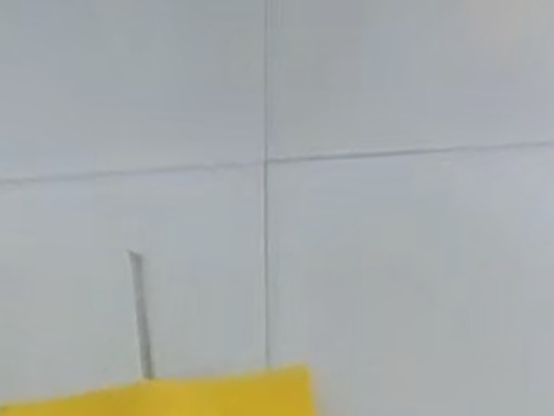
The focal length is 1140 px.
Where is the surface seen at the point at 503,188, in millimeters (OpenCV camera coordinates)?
(298, -26, 1503)

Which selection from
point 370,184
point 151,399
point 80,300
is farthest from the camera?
point 80,300

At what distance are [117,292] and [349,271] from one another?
323 mm

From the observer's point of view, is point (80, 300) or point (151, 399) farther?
point (80, 300)

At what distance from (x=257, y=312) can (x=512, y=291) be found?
1.195ft

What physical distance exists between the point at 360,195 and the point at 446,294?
0.766 feet

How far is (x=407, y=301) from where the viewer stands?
1565 millimetres

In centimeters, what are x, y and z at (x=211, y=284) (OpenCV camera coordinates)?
(-9.1, 10.6, 158.6)

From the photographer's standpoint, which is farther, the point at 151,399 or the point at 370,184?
the point at 370,184

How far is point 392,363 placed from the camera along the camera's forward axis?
1.61 metres

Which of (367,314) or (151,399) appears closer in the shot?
(151,399)

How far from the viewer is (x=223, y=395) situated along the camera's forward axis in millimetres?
1062

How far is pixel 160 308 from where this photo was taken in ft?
5.25

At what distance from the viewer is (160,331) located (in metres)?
1.63

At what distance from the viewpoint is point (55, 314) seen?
1.59m

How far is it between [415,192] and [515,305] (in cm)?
28.3

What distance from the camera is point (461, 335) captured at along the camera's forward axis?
1616 millimetres

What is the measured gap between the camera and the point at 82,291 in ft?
5.14

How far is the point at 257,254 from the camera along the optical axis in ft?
5.14

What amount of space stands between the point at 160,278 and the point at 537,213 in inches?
20.55

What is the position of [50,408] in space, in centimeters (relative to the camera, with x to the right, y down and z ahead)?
(-20.7, 18.3, 104.4)

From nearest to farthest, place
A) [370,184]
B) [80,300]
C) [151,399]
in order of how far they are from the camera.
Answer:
[151,399]
[370,184]
[80,300]

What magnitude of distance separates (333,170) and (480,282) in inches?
12.50
